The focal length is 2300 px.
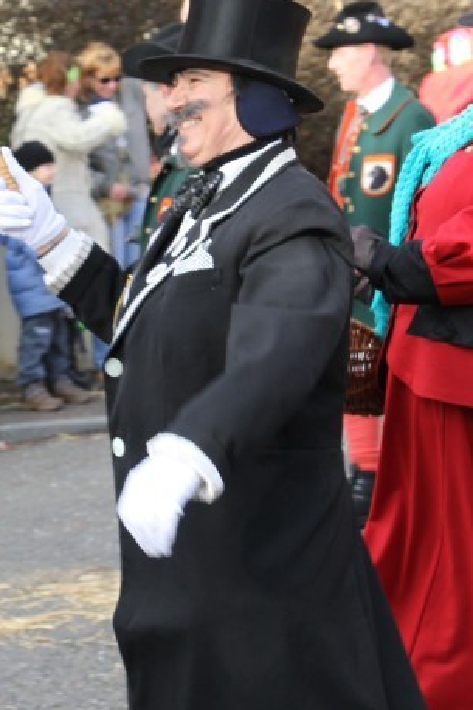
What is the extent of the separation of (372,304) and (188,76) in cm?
143

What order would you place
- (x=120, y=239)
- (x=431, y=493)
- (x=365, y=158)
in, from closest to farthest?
(x=431, y=493) → (x=365, y=158) → (x=120, y=239)

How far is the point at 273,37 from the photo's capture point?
3.98 metres

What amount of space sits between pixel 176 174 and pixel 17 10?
6.94 meters

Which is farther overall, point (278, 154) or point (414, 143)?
point (414, 143)

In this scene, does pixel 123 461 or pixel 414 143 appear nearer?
pixel 123 461

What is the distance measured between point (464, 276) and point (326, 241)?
0.89 meters

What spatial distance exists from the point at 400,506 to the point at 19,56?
9.63 meters

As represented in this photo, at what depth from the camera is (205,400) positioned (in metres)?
3.61

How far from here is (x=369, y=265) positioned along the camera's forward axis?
15.5 ft

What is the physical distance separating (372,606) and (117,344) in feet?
2.12

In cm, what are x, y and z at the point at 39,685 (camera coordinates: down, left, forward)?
(97, 58, 677)

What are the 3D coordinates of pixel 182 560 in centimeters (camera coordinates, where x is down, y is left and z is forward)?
(34, 9, 383)

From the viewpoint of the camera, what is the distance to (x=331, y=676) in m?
3.84

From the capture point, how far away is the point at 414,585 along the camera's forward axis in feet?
15.9

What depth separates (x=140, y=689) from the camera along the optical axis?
3932 millimetres

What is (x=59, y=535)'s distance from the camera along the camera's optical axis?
9.09 meters

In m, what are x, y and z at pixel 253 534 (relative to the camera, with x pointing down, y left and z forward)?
(0.29, -0.03, 3.81)

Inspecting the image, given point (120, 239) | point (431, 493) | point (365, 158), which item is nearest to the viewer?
point (431, 493)

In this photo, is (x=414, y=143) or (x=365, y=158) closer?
(x=414, y=143)

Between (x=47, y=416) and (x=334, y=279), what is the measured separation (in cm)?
863

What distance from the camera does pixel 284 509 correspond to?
384 centimetres

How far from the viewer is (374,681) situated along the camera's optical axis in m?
3.91
